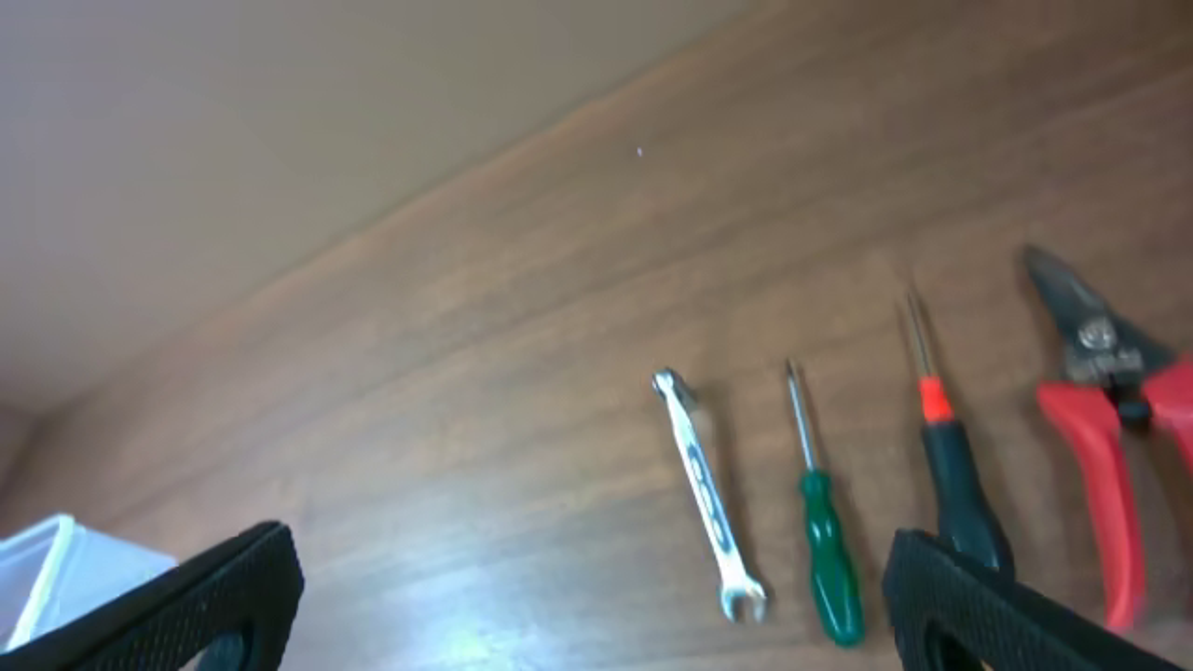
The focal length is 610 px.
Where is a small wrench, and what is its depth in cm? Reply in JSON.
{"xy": [739, 586], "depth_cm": 27.5}
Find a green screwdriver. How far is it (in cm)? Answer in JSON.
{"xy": [834, 580], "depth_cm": 24.8}
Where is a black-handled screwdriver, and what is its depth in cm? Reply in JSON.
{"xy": [966, 524], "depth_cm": 23.4}
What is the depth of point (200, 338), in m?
0.724
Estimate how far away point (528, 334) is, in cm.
44.2
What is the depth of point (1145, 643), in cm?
20.7
